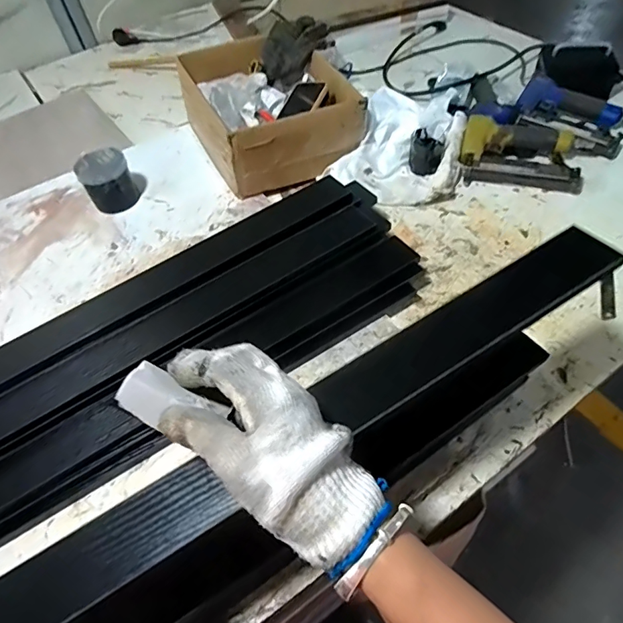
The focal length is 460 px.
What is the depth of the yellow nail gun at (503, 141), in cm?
77.7
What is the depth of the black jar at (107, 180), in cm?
79.2
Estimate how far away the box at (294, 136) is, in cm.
85.8
